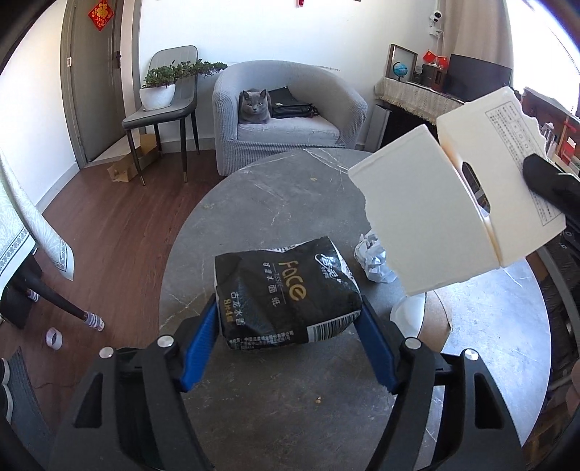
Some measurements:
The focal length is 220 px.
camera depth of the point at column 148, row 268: 740mm
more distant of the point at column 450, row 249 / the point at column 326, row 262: the point at column 326, row 262
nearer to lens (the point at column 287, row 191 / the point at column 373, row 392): the point at column 373, row 392
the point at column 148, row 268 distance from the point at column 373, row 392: 873mm
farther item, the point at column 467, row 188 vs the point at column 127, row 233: the point at column 127, row 233
